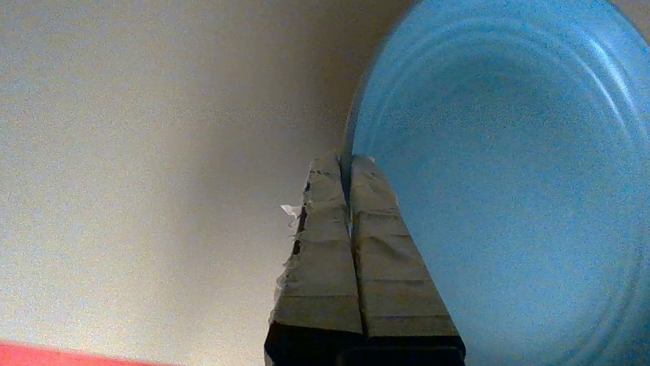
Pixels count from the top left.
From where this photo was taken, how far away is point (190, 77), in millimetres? About 135 mm.
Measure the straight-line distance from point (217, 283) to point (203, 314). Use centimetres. About 1 cm.
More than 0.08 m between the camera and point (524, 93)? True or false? True.
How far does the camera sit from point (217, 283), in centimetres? About 13 cm.
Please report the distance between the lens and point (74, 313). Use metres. About 0.11 m.
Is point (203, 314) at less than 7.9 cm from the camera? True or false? False.
